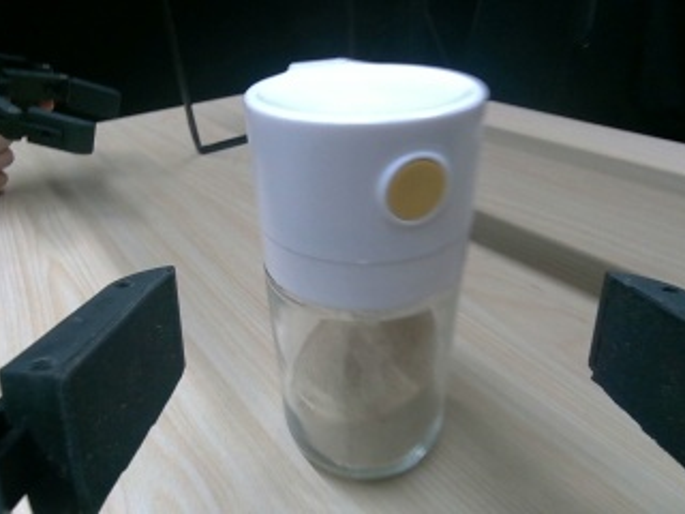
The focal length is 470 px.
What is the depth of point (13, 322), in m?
0.303
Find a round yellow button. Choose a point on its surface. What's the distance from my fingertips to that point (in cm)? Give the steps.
Where the fingertips would meet: at (378, 283), depth: about 11.2 cm
Round yellow button: at (416, 187), depth: about 14.8 cm
Ahead = object depth - fingertip depth = 14.8 - 11.2 = 3.6 cm
Right of the fingertips: about 1.5 cm
Down from the fingertips: about -2.9 cm
Distance = sqrt(ahead^2 + right^2 + down^2) = sqrt(3.6^2 + 1.5^2 + (-2.9)^2) = 4.9 cm
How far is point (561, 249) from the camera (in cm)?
37.5
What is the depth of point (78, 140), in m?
0.432
